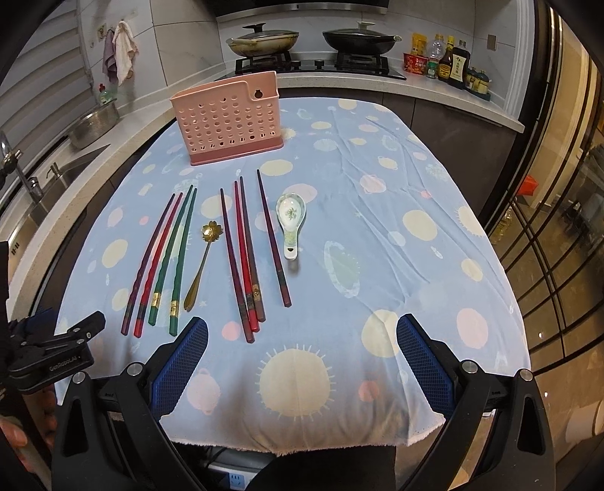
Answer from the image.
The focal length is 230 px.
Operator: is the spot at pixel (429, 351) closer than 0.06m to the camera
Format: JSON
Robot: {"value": false}
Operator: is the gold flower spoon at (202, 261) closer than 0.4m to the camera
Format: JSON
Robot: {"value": true}
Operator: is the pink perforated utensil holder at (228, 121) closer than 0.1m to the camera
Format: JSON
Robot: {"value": false}
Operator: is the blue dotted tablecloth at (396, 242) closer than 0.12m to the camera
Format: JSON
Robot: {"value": false}
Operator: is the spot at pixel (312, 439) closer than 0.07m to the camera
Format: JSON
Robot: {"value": false}
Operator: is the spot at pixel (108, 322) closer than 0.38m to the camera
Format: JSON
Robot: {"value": true}
